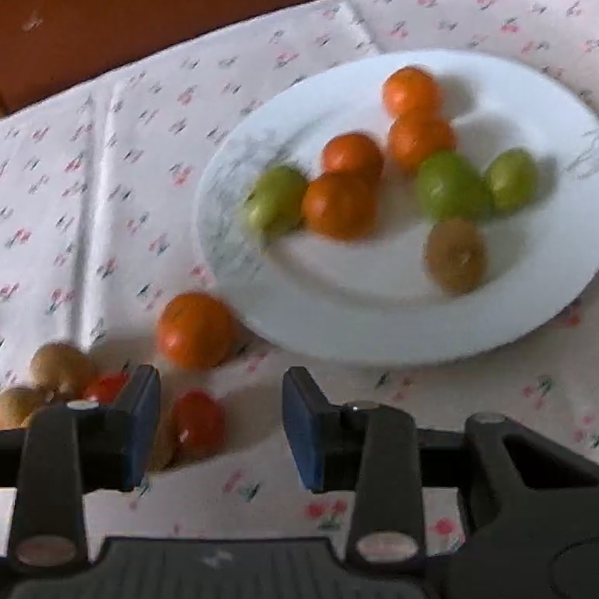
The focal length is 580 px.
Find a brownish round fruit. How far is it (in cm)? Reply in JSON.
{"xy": [454, 256], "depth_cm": 20.3}
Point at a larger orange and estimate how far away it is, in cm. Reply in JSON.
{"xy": [194, 330], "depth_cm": 22.7}
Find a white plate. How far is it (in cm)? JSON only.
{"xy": [363, 302], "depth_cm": 22.5}
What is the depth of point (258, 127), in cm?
31.6
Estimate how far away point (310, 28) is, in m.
0.39
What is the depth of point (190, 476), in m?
0.20
